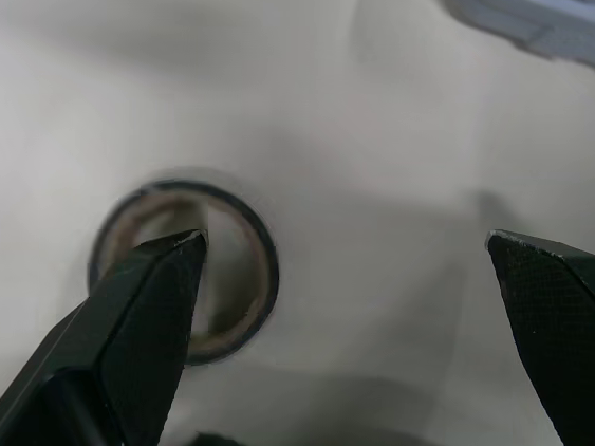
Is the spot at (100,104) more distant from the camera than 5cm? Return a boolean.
true
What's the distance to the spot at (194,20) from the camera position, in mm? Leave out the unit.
103
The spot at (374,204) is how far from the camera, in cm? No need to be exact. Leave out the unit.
10
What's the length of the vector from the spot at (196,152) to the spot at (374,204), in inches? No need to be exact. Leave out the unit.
2
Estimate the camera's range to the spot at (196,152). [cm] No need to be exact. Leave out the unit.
10
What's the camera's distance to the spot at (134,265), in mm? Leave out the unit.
75
